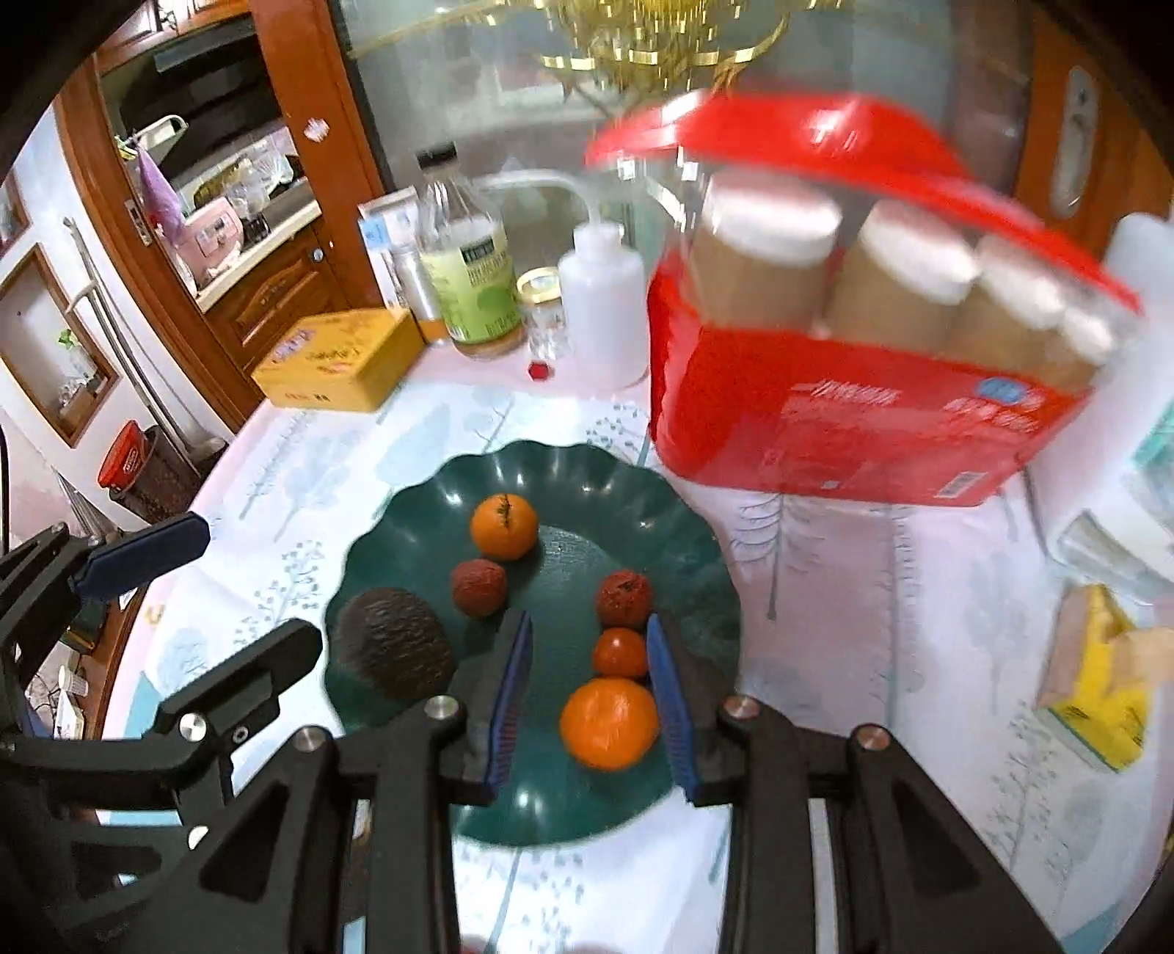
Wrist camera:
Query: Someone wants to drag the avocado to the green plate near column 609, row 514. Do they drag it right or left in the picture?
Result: right
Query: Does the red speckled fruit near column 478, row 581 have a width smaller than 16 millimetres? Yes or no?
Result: No
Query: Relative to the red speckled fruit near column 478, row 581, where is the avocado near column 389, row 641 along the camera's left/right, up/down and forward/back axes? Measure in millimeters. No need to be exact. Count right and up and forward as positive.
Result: [-39, -25, -35]
